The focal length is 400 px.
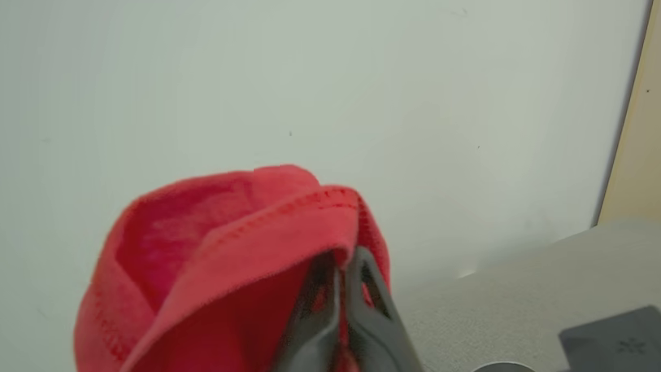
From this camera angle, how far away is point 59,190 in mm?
538

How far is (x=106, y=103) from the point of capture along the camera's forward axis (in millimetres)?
555

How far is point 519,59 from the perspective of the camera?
1076 mm

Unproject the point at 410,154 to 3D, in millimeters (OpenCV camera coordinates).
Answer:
(181, -71, 913)

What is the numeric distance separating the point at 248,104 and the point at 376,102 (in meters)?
0.279

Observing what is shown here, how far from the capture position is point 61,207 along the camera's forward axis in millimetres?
542

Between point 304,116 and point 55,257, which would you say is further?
point 304,116

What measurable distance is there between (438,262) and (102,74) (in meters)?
0.866

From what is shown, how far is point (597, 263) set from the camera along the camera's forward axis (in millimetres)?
793

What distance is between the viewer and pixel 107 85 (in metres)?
0.552

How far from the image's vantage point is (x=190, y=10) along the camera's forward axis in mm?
598

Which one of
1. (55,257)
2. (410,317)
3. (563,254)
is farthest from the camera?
(563,254)

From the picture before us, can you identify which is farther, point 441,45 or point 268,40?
point 441,45

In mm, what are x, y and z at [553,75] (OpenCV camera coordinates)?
(654, -324, 1186)

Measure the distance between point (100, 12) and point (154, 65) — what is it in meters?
0.088

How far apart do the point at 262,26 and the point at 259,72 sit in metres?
0.070

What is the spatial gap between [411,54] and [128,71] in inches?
21.55

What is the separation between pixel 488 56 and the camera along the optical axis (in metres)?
1.000

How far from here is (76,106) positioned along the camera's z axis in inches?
21.07

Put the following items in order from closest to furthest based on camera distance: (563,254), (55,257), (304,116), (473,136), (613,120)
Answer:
1. (55,257)
2. (304,116)
3. (563,254)
4. (473,136)
5. (613,120)

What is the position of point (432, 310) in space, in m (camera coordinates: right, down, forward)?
(0.175, 0.211, 0.655)

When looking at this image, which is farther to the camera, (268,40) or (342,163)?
(342,163)

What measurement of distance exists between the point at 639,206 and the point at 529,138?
61.5cm
